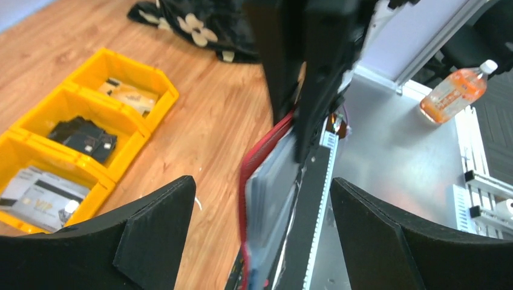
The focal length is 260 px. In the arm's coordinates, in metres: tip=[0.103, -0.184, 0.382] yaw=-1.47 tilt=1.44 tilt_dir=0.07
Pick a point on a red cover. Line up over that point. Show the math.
Red cover: at (262, 148)
Spot straight below the gripper: (259, 180)
Gap right in the image ≈ -0.002 m
Gap up in the image ≈ 0.011 m
Image right, in the arm's axes = (cos(yaw), sin(yaw)) = (cos(-1.47), sin(-1.47)) = (0.101, -0.995)
Image up, in the arm's axes = (-sin(yaw), cos(yaw)) = (0.995, 0.101)
Move = gap right × image right + gap up × image up = -0.002 × (0.101, -0.995) + 0.011 × (0.995, 0.101) = (0.011, 0.003) m
New position = tip + move = (0.103, -0.184) + (0.011, 0.003) = (0.114, -0.181) m
Length of the move = √(0.011² + 0.003²) = 0.011 m
Lined up before moving (within 0.02 m)? 0.011 < 0.02, so yes
